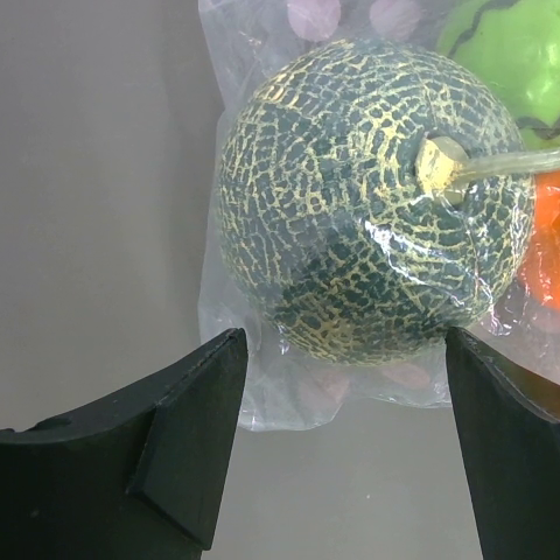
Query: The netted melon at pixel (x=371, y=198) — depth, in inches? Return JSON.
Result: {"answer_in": 5.0}
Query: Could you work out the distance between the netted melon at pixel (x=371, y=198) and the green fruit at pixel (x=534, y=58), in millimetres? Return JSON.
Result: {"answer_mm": 104}
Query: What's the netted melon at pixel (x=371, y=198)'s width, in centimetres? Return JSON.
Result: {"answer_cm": 9.9}
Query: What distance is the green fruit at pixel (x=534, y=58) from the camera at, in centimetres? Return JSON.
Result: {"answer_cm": 17.5}
